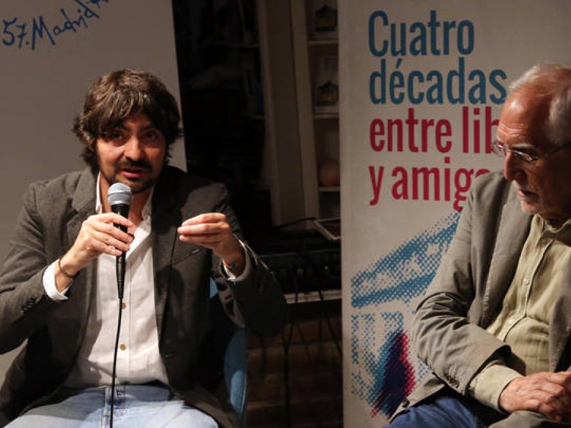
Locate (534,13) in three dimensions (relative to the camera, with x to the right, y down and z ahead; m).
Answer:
(0.80, -0.65, 2.63)

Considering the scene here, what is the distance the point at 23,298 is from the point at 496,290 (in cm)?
119

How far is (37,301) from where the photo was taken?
6.83 ft

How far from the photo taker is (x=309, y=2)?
3561mm

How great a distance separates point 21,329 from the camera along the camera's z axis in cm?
214

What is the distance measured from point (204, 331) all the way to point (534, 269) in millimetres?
898

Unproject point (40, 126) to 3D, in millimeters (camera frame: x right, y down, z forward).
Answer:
(-839, -300, 2859)

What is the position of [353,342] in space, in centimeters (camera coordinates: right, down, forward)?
(24, 46, 290)

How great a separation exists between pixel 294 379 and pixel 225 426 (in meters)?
1.41

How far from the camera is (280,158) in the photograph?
3629mm

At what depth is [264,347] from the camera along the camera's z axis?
3.51 meters

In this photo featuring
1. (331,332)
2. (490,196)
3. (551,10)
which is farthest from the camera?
(331,332)

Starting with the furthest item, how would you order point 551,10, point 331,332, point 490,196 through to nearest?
point 331,332
point 551,10
point 490,196

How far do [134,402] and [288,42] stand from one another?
74.6 inches

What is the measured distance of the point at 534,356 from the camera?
1958mm

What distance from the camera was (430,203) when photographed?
2784mm

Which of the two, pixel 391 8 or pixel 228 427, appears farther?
pixel 391 8

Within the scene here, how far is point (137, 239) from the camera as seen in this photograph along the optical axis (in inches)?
89.3

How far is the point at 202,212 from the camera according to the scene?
2.29 metres

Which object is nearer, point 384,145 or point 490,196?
point 490,196

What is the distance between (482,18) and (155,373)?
1517 mm

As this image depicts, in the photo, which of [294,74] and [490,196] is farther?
[294,74]

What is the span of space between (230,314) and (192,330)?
11 cm
